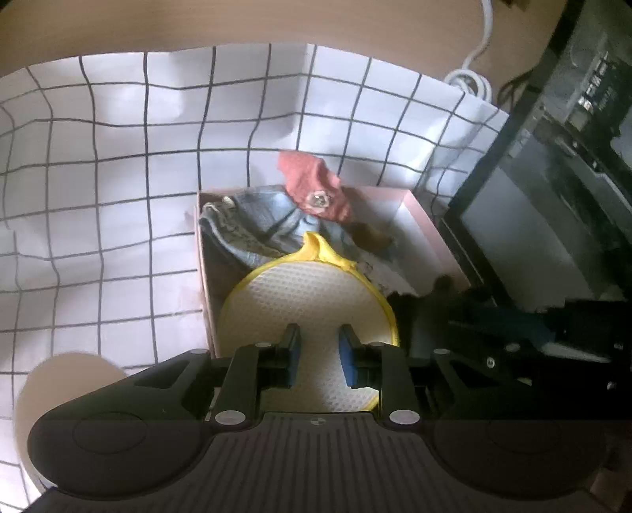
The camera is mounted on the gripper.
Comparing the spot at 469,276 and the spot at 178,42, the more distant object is the spot at 469,276.
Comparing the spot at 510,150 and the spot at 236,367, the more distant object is the spot at 510,150.
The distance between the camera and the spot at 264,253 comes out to 17.9 cm.
